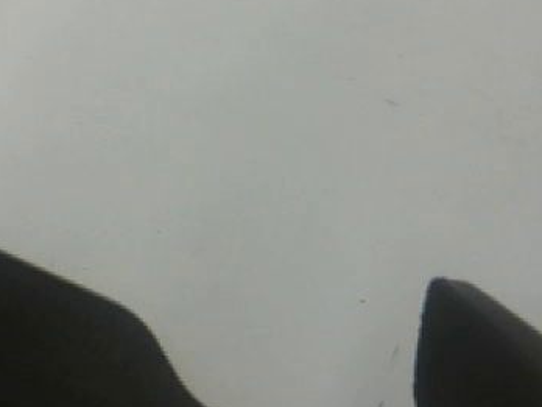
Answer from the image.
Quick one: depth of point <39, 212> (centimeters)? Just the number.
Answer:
36.8
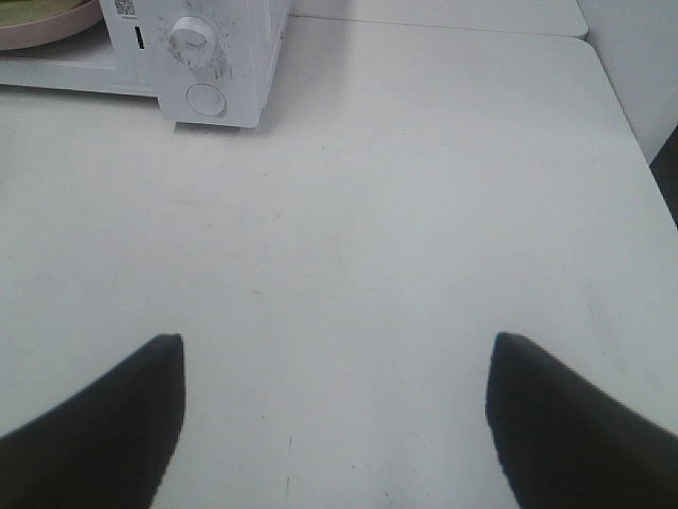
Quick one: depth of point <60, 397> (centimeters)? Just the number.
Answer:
35.7
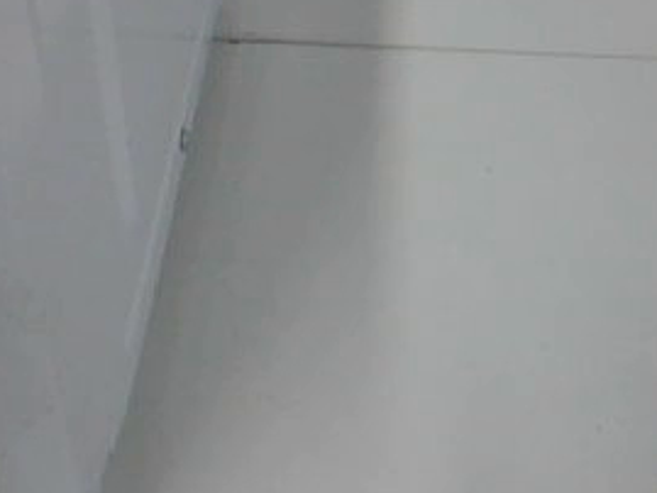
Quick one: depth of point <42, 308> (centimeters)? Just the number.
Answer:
28.8
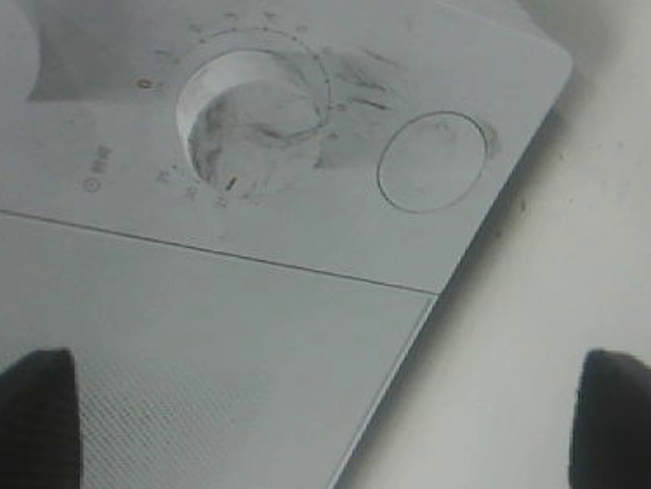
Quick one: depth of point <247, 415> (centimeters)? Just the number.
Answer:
30.3
